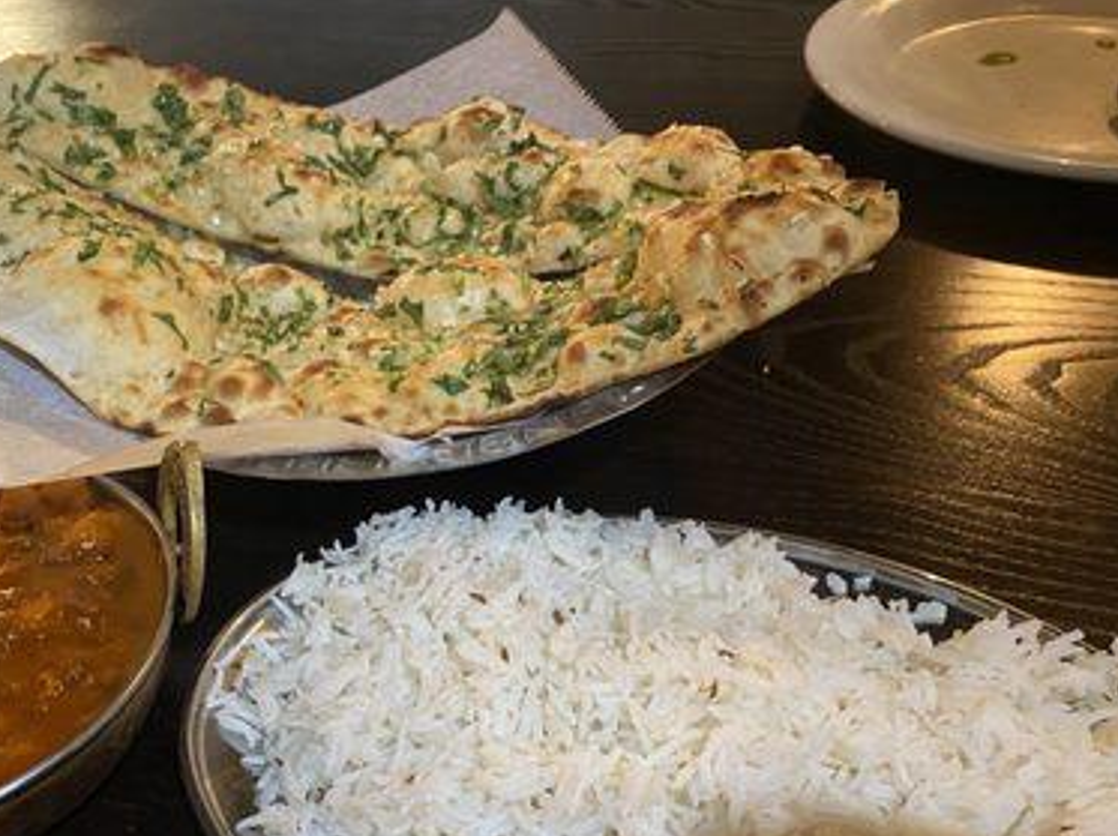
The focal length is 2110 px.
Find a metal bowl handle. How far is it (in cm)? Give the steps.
Pixel: (184, 522)
Edge pixels: (178, 441), (190, 618)
Apparent span = √((190 - 178)² + (618 - 441)²) = 177 px
Actual span ≈ 4.5 cm
Distance from the camera = focal length · actual span / apparent span = 2110 · 4.5 / 177 = 53.6 cm
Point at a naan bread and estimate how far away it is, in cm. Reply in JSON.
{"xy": [310, 337], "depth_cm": 61.9}
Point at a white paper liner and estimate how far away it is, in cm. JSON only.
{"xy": [88, 441], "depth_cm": 59.5}
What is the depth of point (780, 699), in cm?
49.3
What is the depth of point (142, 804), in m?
0.52
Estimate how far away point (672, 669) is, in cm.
50.1
